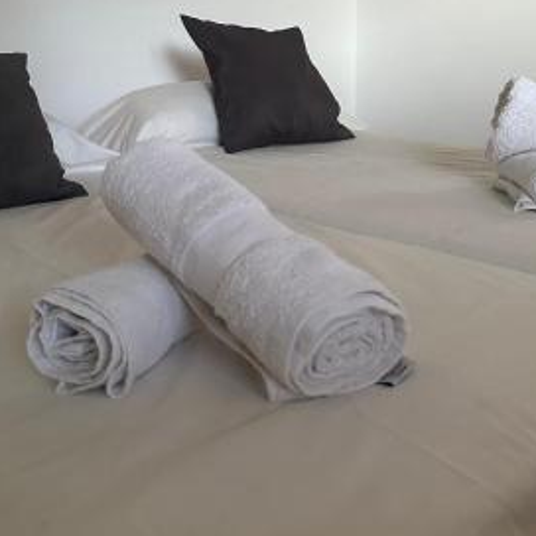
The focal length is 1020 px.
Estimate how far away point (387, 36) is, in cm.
318.6
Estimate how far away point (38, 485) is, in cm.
116.4
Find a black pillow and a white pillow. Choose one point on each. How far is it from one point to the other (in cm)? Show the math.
Black pillow: at (265, 87), depth ≈ 248.2 cm
White pillow: at (156, 117), depth ≈ 243.2 cm
Gap across the image ≈ 27.0 cm
Depth gap = 248.2 − 243.2 = 5.0 cm
Distance = √(gap across the image² + depth gap²) = √(27.0² + 5.0²) = 27.5 cm
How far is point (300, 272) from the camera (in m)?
1.289
